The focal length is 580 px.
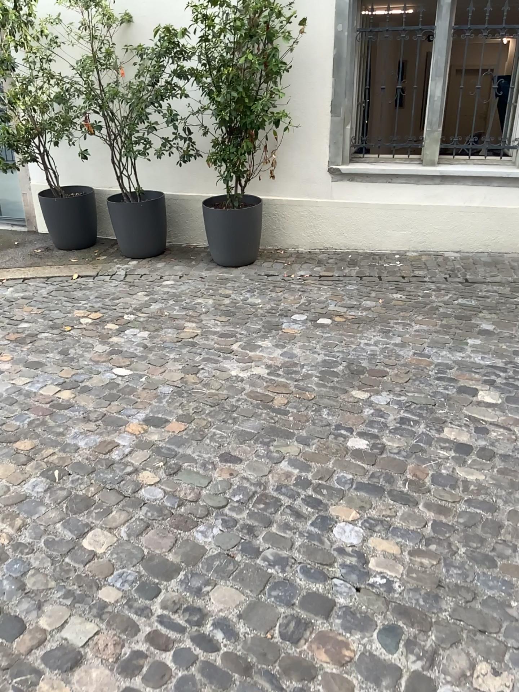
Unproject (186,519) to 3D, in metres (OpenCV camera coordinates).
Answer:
(-0.27, 0.67, 2.14)

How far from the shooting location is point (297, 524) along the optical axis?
2084 mm

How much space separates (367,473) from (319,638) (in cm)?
80

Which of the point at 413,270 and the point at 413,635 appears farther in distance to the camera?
the point at 413,270

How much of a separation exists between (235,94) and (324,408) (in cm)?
288

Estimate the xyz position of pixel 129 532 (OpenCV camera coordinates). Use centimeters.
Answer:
(-47, 70, 208)

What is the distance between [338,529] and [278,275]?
3040 mm

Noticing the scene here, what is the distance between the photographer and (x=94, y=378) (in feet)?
10.5

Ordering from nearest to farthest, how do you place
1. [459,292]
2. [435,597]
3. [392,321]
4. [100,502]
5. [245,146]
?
[435,597] → [100,502] → [392,321] → [459,292] → [245,146]

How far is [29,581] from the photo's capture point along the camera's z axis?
6.26 ft

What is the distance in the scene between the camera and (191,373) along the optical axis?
127 inches

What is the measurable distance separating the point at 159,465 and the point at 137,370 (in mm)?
934

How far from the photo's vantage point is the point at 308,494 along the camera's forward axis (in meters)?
2.23

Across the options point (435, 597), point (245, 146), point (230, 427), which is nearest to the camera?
point (435, 597)

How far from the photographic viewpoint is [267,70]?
4473 mm

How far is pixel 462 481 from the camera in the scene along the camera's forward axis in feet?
7.45

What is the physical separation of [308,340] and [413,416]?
3.31 feet

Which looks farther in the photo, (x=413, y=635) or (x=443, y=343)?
(x=443, y=343)

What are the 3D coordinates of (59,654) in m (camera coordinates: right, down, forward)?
(-0.57, 0.90, 1.65)

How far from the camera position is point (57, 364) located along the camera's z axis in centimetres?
338

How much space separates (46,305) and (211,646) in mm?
3287

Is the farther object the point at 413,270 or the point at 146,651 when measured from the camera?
the point at 413,270

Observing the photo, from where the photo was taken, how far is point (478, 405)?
278cm
